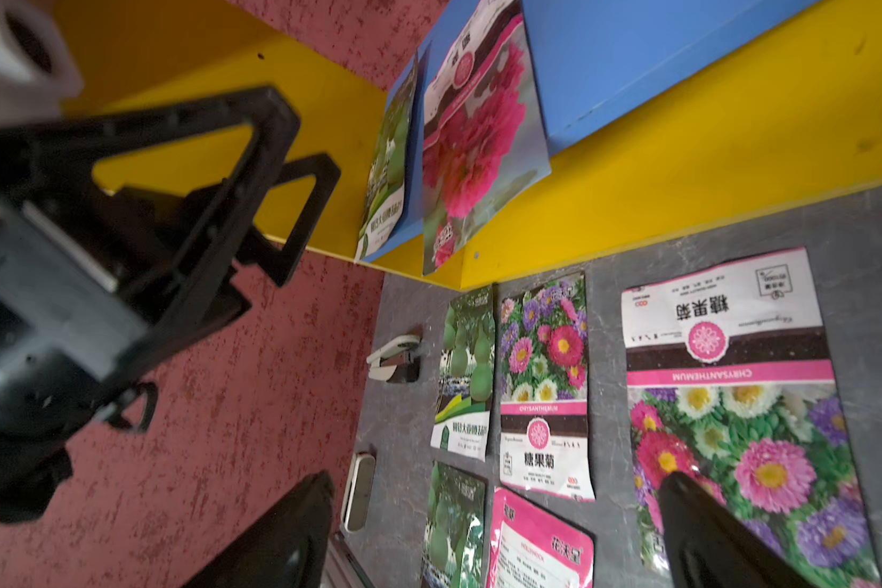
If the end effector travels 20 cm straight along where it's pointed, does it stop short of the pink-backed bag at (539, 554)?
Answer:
no
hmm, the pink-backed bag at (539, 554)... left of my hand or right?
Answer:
right
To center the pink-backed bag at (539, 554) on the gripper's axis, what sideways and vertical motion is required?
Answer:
right 4.0 cm, then down 22.1 cm
